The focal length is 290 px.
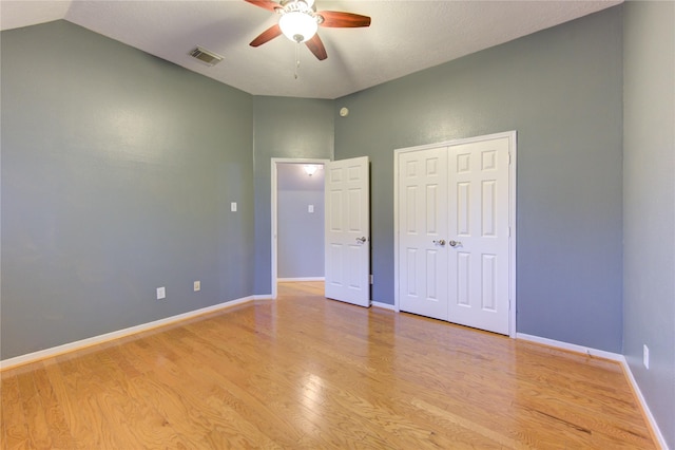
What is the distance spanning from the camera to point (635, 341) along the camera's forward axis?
2027 mm

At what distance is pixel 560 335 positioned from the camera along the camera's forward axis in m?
2.63

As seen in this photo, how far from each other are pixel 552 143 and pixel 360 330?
258 cm

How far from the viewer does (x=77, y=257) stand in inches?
104

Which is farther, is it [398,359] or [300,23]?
[398,359]

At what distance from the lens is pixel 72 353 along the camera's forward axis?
254cm

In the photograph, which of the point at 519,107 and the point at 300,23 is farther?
the point at 519,107

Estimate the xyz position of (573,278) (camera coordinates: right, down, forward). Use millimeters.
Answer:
(2088, 472, 2568)

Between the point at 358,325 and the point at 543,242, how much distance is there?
6.60ft

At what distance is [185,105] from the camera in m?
3.43

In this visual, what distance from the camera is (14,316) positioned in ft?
7.60

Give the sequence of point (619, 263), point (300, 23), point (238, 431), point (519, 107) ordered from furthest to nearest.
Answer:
point (519, 107) > point (619, 263) > point (300, 23) > point (238, 431)

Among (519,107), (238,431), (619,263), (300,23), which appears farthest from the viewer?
(519,107)

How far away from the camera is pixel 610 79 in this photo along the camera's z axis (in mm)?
2400

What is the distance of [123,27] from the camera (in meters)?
2.65

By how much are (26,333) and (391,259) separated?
140 inches

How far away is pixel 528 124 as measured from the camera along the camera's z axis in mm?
2768

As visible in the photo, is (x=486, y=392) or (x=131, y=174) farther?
(x=131, y=174)

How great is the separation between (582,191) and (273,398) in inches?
117

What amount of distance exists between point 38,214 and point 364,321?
3.19 metres

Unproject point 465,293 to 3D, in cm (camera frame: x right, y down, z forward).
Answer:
(140, 74, 316)

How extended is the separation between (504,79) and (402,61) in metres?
1.07

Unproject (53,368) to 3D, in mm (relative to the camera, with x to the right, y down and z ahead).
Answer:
(-2246, 1129, 2291)
